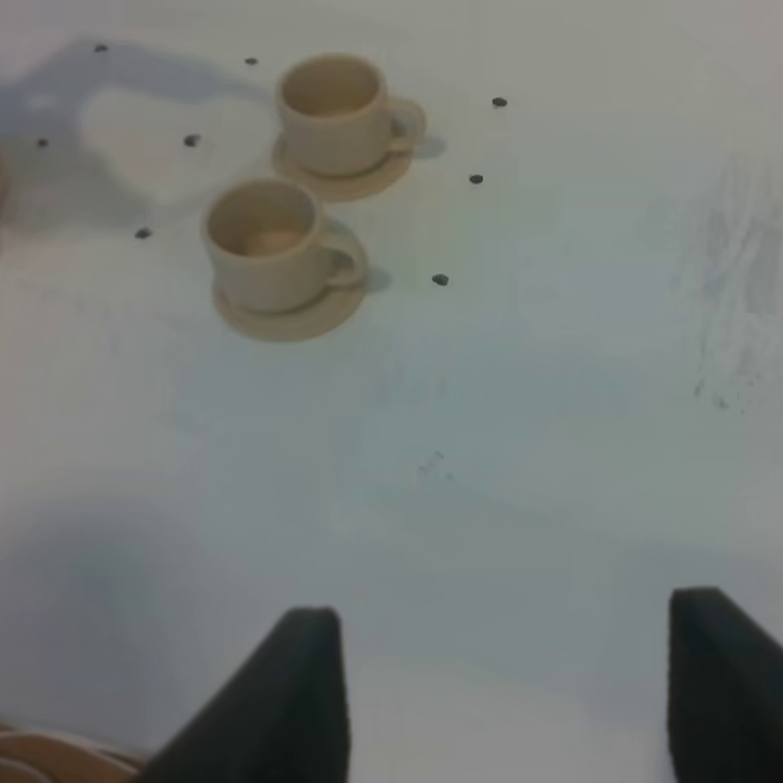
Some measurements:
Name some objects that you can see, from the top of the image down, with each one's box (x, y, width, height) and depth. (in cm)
1. beige cup: [276, 54, 150, 122]; 52.9 cm
2. beige saucer: [272, 134, 141, 68]; 52.5 cm
3. beige cup: [202, 179, 165, 134]; 48.4 cm
4. beige saucer: [214, 285, 151, 58]; 46.6 cm

